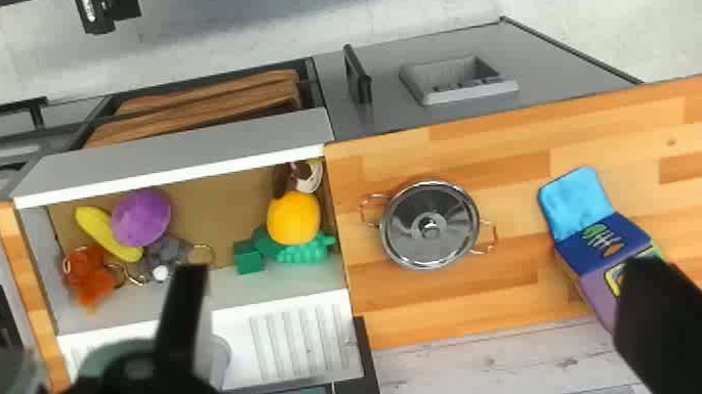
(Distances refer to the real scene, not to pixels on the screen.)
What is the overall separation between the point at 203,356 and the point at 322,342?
71.3 centimetres

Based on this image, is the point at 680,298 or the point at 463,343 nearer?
the point at 680,298

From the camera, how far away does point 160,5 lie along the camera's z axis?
1.252 m

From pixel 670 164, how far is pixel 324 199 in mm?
357

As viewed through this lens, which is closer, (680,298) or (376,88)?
(680,298)

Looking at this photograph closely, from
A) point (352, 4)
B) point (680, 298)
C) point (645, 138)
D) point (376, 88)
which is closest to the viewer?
point (680, 298)

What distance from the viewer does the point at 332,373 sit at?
0.844 m

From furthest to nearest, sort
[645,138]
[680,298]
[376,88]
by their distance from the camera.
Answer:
1. [376,88]
2. [645,138]
3. [680,298]

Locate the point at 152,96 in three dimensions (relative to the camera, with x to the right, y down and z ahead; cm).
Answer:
(-30.9, -15.6, 115.1)

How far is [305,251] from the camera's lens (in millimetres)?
880

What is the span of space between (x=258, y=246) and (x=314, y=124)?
6.71 inches

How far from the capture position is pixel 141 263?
88.0cm

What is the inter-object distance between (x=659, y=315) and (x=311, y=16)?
1.175 metres

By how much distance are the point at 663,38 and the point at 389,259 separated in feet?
2.668

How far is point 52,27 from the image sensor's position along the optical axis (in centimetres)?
125.8

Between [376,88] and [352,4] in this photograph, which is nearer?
[376,88]

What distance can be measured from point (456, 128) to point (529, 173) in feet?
0.292

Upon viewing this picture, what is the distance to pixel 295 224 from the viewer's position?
84.6 centimetres

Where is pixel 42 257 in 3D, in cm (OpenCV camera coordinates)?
(-33.6, 6.6, 79.7)

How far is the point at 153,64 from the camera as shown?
4.232ft

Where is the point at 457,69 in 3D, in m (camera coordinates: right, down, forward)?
(0.134, -0.163, 0.975)

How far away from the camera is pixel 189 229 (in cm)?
89.9

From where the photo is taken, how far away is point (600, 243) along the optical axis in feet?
2.445
